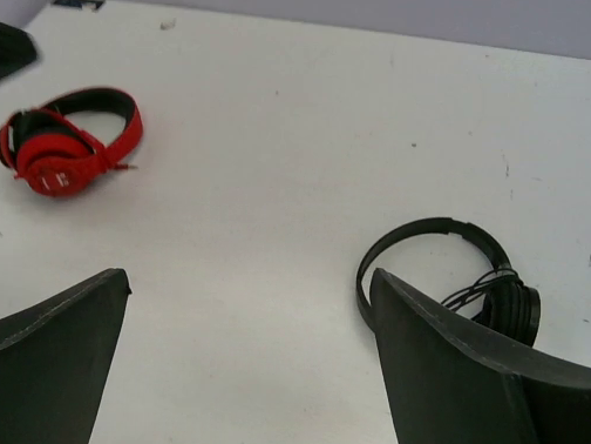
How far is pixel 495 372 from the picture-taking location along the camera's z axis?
73 millimetres

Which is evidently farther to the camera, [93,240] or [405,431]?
[93,240]

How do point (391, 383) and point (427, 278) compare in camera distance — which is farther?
point (427, 278)

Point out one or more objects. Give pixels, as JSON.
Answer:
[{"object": "cable", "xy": [474, 286]}]

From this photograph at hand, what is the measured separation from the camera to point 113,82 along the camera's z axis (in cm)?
69.5

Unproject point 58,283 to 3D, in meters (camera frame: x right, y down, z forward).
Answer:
(-0.272, 0.071, 0.507)

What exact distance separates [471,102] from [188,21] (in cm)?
47.6

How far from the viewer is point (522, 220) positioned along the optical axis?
519mm

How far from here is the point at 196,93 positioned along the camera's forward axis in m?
0.669

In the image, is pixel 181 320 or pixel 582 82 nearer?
pixel 181 320

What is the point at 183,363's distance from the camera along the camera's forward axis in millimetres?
449

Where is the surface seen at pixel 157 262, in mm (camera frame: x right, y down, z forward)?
(-158, 46, 515)

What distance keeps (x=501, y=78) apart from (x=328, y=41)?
25.3 centimetres

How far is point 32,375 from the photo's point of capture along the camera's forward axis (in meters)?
0.087

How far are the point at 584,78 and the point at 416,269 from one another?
1.254 feet

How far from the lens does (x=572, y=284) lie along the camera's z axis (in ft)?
1.555

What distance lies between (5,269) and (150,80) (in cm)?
34.5

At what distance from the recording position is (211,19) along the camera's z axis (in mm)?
769
